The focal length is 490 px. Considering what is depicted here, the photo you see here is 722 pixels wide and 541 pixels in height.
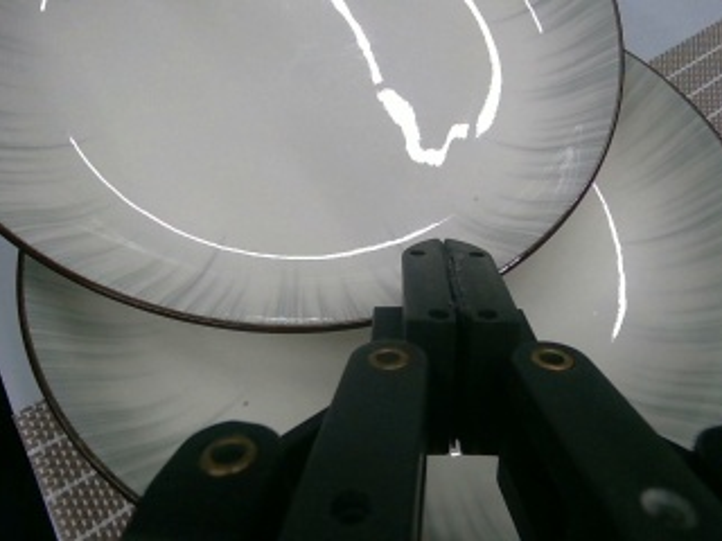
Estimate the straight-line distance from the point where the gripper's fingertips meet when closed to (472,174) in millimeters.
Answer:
61

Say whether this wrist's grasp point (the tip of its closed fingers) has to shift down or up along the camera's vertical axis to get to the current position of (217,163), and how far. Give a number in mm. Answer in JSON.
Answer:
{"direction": "up", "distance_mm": 39}

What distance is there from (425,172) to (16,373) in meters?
0.132

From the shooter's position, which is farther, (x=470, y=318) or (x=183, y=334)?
(x=183, y=334)

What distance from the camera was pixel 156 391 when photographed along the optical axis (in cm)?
11.1

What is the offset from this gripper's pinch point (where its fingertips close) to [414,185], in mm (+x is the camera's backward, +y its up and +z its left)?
(-47, 34, 1)

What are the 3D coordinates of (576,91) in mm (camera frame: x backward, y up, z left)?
(-144, 55, -66)

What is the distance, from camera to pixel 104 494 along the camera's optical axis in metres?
0.127

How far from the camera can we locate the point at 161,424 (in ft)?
0.348

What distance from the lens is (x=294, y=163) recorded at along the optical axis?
0.160 m

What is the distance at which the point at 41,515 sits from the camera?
0.410 ft

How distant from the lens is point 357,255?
14.4 centimetres

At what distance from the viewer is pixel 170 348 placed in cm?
11.8

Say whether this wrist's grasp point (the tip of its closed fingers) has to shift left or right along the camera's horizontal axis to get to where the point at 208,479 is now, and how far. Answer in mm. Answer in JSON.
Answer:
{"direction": "left", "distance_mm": 35}

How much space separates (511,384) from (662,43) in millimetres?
219

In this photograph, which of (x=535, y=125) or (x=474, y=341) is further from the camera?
(x=535, y=125)

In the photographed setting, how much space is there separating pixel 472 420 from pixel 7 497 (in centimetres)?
12.1

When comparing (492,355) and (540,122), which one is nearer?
(492,355)

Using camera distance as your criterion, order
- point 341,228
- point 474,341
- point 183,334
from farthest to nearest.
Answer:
point 341,228
point 183,334
point 474,341

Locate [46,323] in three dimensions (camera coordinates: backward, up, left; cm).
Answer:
(-10.8, -1.1, 6.6)

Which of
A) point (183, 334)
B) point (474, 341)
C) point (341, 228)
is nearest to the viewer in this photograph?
point (474, 341)

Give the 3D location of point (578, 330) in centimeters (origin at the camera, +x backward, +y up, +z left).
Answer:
(-11.9, -1.5, -5.5)

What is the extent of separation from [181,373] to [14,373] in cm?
6.2

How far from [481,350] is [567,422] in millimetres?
20

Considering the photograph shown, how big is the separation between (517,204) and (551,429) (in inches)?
3.79

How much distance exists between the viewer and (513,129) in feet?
0.513

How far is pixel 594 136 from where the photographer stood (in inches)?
5.23
